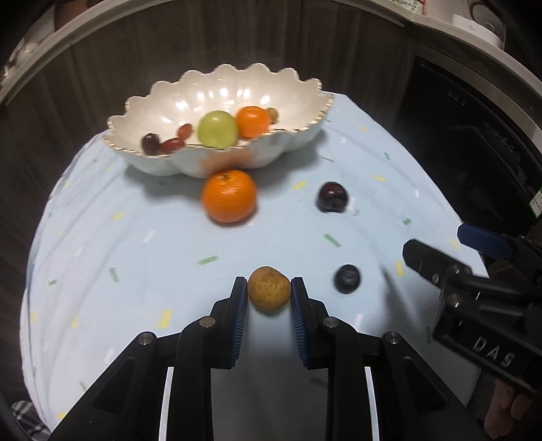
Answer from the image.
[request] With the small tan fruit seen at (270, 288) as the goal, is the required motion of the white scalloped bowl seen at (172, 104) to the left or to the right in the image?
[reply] right
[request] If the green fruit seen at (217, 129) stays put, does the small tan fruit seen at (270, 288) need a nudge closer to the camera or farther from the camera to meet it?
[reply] farther
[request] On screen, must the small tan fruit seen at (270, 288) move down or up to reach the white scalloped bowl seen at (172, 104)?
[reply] up
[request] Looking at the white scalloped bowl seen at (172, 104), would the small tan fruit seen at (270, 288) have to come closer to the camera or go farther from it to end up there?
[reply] farther
